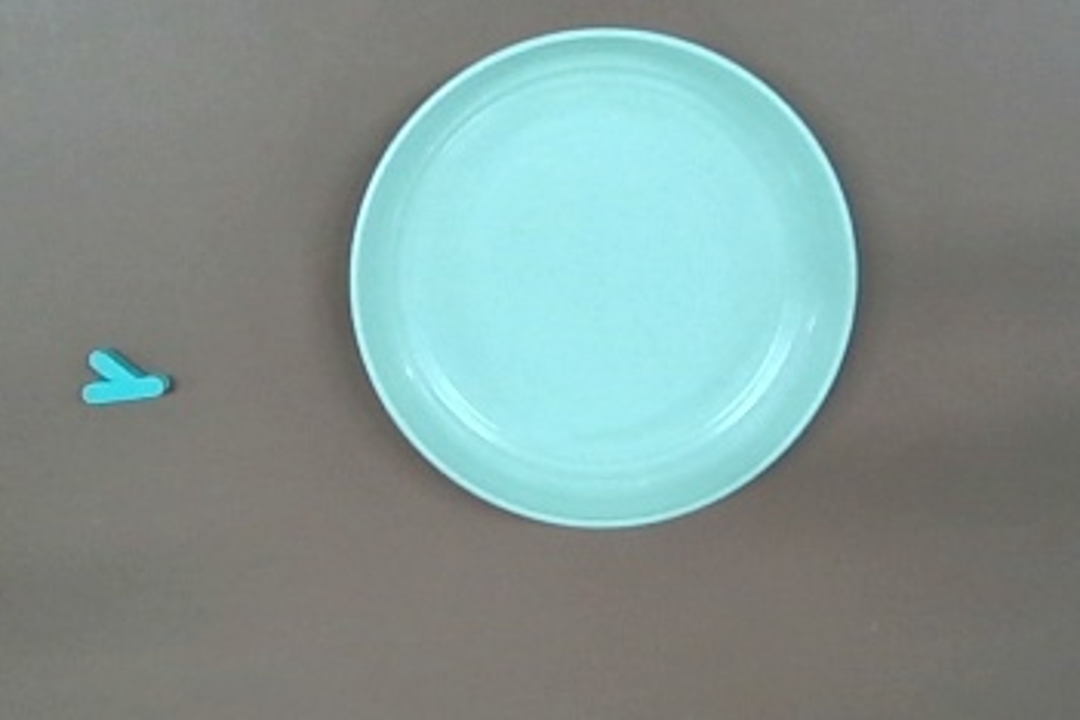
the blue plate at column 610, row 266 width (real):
0.197 metres
